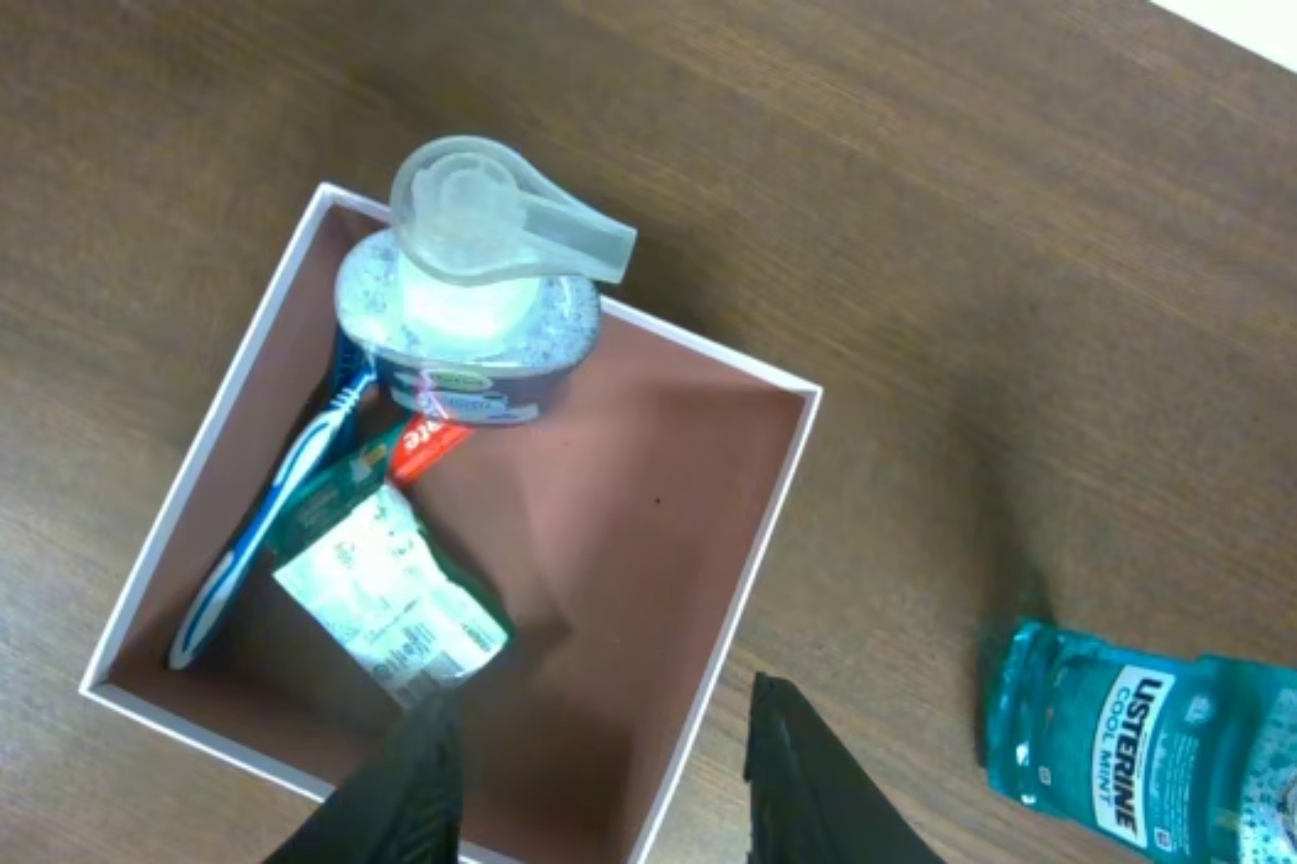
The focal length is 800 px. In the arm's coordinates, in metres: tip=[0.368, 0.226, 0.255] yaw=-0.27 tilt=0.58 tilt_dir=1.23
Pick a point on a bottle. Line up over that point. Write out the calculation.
Bottle: pixel (1185, 754)
Going straight down, the gripper lands at: (547, 607)
Gap right in the picture: about 0.197 m
Gap up in the picture: about -0.038 m
Picture right, in the arm's axes = (cos(yaw), sin(yaw)) = (cos(-0.27), sin(-0.27)) = (0.964, -0.267)
Picture up, in the arm's axes = (-sin(yaw), cos(yaw)) = (0.267, 0.964)
Move = gap right * picture right + gap up * picture up = 0.197 * (0.964, -0.267) + (-0.038) * (0.267, 0.964) = (0.180, -0.089) m
New position = tip + move = (0.368, 0.226) + (0.180, -0.089) = (0.548, 0.137) m
Distance to move = sqrt(0.180^2 + (-0.089)^2) = 0.201 m
Lined up already (within 0.02 m)? 0.201 >= 0.02, so no
